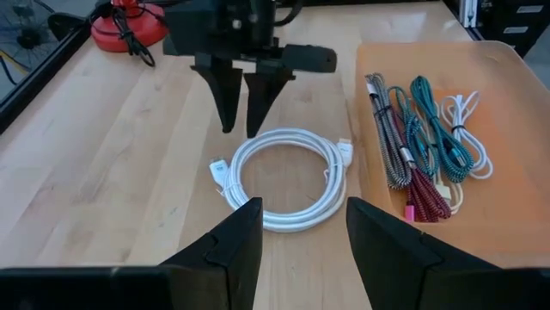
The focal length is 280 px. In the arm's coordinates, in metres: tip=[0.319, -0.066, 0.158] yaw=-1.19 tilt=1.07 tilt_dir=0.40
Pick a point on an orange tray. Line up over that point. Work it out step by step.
Orange tray: pixel (507, 129)
Spot straight below the gripper: (295, 309)
Offset right in the picture ~ 0.270 m
Offset up in the picture ~ 0.196 m
Picture right, in the arm's axes = (cos(yaw), sin(yaw)) = (cos(-1.19), sin(-1.19)) = (0.372, -0.928)
Picture up, in the arm's axes = (-sin(yaw), cos(yaw)) = (0.928, 0.372)
Move = offset right * picture right + offset up * picture up = 0.270 * (0.372, -0.928) + 0.196 * (0.928, 0.372) = (0.282, -0.178) m
New position = tip + move = (0.319, -0.066) + (0.282, -0.178) = (0.601, -0.244) m
Distance to move = sqrt(0.282**2 + (-0.178)**2) = 0.333 m
Lined up before the move (within 0.02 m)? 0.333 >= 0.02, so no
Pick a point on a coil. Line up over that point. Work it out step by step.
Coil: pixel (288, 215)
Spot straight below the gripper: (295, 309)
Offset right in the picture ~ -0.005 m
Offset up in the picture ~ 0.083 m
Picture right, in the arm's axes = (cos(yaw), sin(yaw)) = (cos(-1.19), sin(-1.19)) = (0.372, -0.928)
Picture up, in the arm's axes = (-sin(yaw), cos(yaw)) = (0.928, 0.372)
Move = offset right * picture right + offset up * picture up = -0.005 * (0.372, -0.928) + 0.083 * (0.928, 0.372) = (0.075, 0.036) m
New position = tip + move = (0.319, -0.066) + (0.075, 0.036) = (0.394, -0.030) m
Distance to move = sqrt(0.075**2 + 0.036**2) = 0.083 m
Lined up before the move (within 0.02 m)? 0.083 >= 0.02, so no
